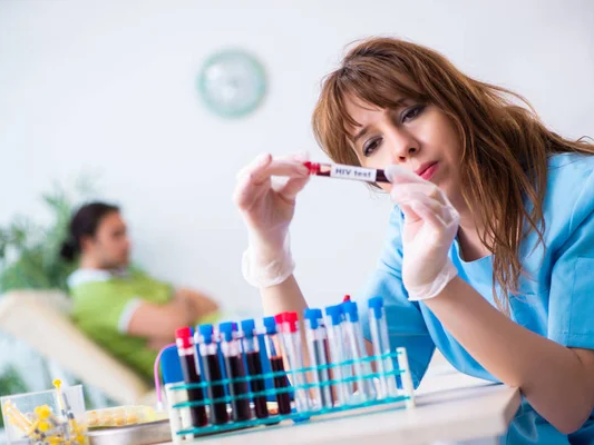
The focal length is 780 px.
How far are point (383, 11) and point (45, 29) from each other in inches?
82.6

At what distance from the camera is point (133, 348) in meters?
4.18

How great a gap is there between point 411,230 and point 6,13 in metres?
4.45

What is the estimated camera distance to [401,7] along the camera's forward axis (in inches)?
187

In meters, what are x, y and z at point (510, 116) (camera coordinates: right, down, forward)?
(0.38, -0.19, 1.39)

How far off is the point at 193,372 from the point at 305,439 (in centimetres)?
23

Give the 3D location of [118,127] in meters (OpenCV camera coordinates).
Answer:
(-1.12, -0.60, 4.90)

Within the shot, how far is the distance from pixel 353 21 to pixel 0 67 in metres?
2.21

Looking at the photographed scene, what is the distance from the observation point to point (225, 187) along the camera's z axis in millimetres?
4882

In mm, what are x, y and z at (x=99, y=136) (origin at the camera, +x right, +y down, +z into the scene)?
(-1232, -539, 4882)

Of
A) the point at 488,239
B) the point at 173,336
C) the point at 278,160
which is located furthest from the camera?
the point at 173,336

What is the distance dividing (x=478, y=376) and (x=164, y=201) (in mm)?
3688

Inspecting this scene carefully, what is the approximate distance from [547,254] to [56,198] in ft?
12.9

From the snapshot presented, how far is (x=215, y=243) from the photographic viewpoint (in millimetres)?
4867

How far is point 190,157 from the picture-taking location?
16.0 feet

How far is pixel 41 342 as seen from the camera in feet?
12.5

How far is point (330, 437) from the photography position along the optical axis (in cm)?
76

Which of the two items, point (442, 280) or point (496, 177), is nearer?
point (442, 280)

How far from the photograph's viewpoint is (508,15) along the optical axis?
461 centimetres

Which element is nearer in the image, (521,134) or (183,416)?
(183,416)

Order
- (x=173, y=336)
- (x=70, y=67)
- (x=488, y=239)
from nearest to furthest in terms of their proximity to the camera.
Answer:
1. (x=488, y=239)
2. (x=173, y=336)
3. (x=70, y=67)

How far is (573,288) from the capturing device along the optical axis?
1125 millimetres

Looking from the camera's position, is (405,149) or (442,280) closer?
(442,280)
